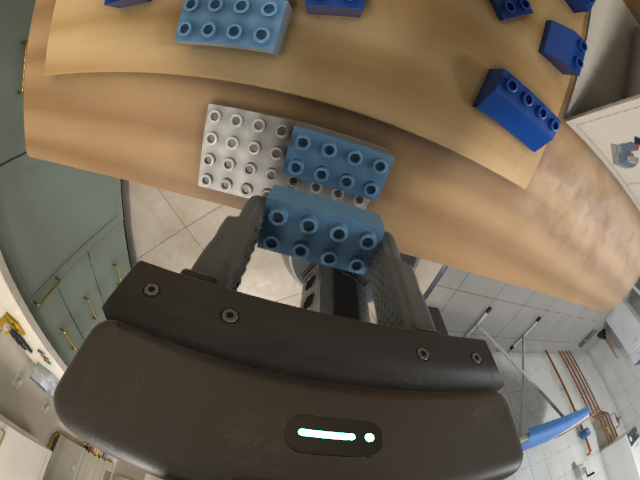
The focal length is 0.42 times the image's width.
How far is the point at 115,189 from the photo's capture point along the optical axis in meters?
0.946

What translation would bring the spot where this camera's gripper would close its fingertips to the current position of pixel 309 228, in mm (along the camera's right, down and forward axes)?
(-5, 1, -16)

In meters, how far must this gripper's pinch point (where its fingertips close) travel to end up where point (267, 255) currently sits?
1.140

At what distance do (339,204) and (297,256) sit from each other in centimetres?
3.7

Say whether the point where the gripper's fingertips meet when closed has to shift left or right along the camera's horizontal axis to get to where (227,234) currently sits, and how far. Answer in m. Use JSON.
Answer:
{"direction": "left", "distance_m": 0.038}

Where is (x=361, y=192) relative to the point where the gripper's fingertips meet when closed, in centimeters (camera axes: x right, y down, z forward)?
(2.6, -2.4, 1.4)

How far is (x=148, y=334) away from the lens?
1.84 inches

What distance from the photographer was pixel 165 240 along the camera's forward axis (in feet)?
4.073

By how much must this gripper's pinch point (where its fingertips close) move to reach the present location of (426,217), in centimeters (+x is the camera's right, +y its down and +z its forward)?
(8.5, -1.1, 4.9)

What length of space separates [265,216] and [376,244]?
6.1 cm

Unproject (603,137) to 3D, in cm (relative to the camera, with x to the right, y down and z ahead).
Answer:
(24.5, -8.8, 12.3)

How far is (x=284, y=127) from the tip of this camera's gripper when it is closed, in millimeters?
70

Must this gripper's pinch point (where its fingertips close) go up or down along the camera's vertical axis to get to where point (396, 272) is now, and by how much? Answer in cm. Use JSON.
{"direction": "down", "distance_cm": 2.2}

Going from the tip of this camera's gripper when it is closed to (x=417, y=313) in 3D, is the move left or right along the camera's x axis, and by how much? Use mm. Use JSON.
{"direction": "right", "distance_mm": 38}

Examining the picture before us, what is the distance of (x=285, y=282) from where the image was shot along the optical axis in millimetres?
1347

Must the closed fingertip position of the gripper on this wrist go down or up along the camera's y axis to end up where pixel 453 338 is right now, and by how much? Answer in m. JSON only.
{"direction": "down", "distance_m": 0.037}

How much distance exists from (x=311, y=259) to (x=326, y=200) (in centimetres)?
3.4

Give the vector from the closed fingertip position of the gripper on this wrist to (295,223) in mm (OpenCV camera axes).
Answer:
(-13, -2, -15)

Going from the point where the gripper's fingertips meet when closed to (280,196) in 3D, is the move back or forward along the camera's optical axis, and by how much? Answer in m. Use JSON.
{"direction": "back", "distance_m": 0.018}

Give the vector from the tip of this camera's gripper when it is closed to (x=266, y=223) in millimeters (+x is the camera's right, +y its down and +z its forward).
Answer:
(-28, -2, -15)
